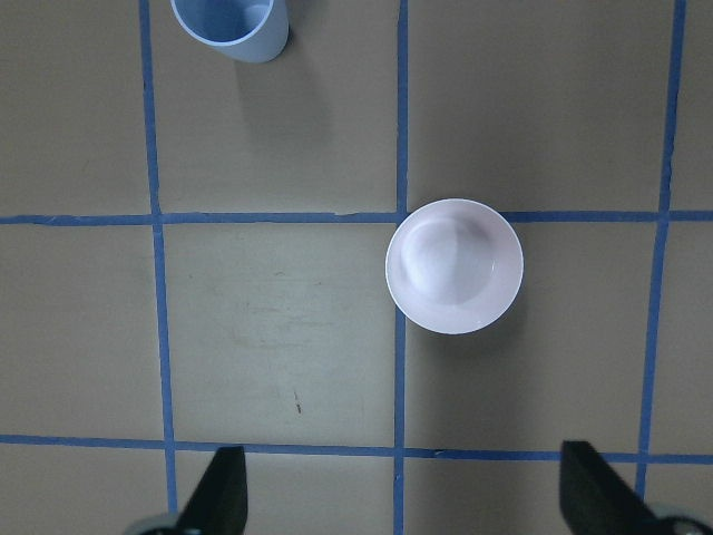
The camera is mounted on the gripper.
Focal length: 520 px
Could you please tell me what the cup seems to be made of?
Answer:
The cup seems to be made of plastic.
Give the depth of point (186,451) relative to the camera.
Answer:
That's 54.9 cm.
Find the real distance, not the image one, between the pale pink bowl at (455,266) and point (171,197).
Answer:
Somewhere around 28.1 cm.
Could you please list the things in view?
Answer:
A pale pink bowl, a light blue cup, blue grid lines and dark gripper fingers
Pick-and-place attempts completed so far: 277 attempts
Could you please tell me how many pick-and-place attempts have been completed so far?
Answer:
277 attempts
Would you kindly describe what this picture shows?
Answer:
Seen from above, a pale pink bowl and a light blue cup are on a grey-beige surface marked with a blue grid, with two dark gripper fingers at the bottom edge.
